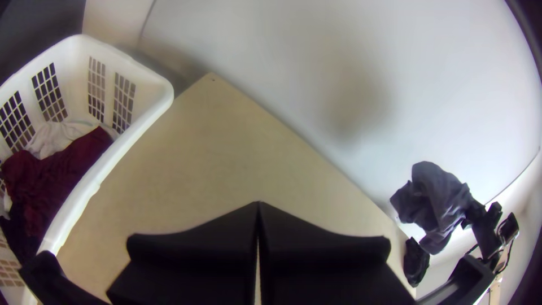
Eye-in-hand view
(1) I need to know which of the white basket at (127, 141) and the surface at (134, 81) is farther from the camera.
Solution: The surface at (134, 81).
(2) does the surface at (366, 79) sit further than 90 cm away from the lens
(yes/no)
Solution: No.
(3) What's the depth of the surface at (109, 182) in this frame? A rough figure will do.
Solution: ~21 cm.
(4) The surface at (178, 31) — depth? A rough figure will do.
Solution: ~50 cm.
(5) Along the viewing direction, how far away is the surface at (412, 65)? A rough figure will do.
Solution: ~37 cm.
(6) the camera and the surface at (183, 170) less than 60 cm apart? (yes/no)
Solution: Yes.
